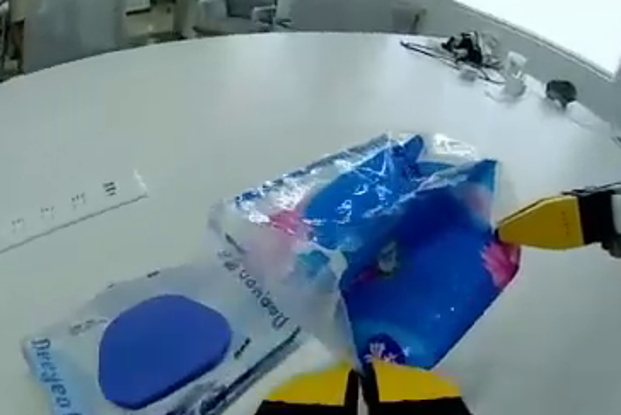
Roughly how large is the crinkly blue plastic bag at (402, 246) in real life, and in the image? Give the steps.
Physical size ≈ 9.9 cm
Endpoints: (316, 161), (475, 319)
Size in the image = √((475 - 316)² + (319 - 161)²) = 224 px
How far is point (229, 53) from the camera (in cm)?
76.0
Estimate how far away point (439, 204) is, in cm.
16.2
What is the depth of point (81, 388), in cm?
16.6
